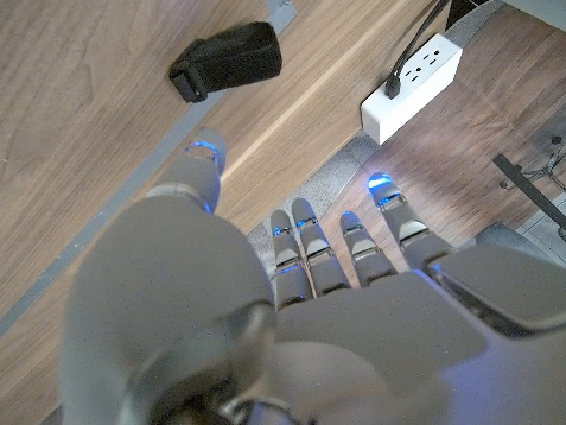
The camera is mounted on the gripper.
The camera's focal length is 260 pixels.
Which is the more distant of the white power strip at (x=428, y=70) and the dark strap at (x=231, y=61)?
the white power strip
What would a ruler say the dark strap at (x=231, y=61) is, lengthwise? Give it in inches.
3.5 inches
